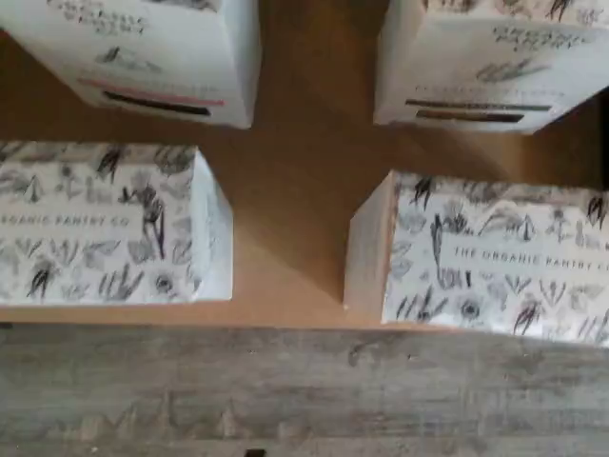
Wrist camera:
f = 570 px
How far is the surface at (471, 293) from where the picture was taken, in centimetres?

about 23.5 cm

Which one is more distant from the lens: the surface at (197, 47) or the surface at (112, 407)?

the surface at (112, 407)

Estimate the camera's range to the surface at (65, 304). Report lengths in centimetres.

about 23.8 cm

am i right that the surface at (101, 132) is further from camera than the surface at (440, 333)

no

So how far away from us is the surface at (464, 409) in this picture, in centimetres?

about 48.6 cm

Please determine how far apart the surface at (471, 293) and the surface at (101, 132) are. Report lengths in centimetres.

about 30.4 cm

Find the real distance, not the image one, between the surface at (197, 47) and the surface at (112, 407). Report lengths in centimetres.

about 31.2 cm

